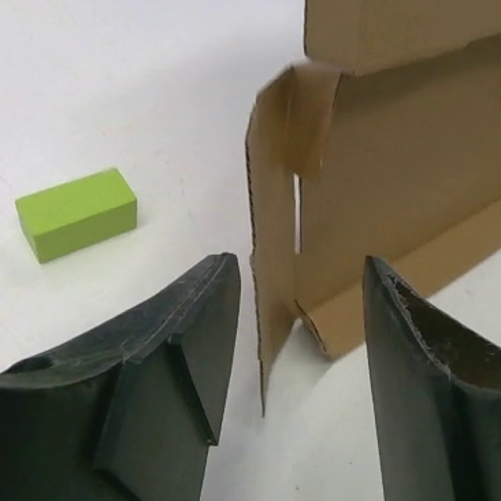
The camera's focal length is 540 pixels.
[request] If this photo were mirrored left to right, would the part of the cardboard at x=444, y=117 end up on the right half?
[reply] no
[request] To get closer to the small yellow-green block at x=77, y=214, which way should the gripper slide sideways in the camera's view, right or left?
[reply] left
